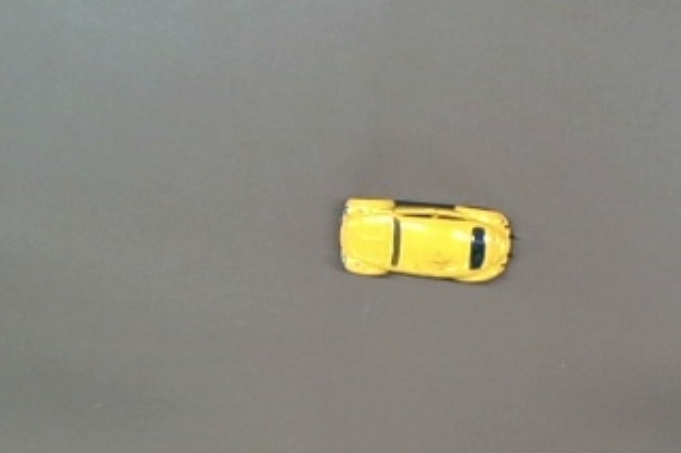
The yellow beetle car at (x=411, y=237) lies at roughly 20 in from the camera.
